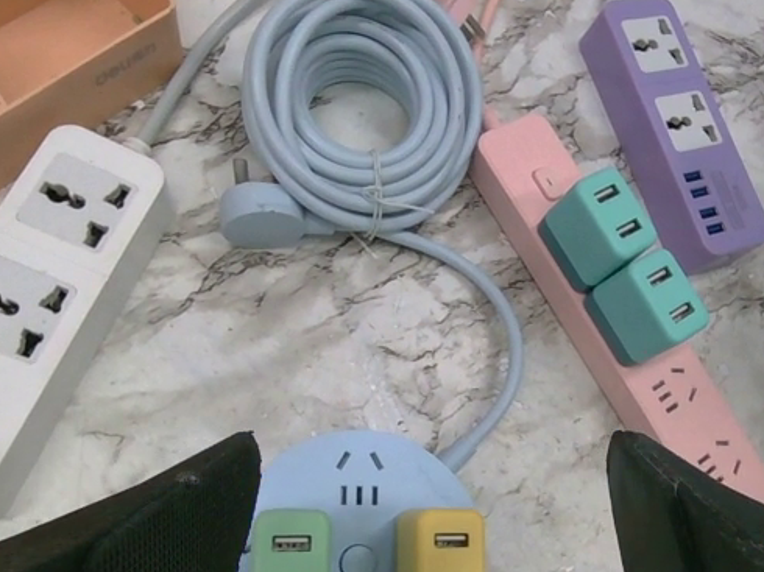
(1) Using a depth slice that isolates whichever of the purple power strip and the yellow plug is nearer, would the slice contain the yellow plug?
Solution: yes
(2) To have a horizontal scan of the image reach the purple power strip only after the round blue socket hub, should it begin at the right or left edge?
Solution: left
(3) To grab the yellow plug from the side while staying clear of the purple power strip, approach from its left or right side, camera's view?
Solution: left
